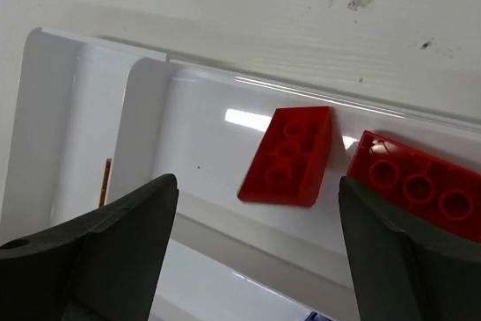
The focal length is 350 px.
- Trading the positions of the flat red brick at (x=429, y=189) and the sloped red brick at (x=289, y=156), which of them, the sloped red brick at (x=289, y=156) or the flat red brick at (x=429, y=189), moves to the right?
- The sloped red brick
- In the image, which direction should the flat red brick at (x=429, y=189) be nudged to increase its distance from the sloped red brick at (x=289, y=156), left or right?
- Right
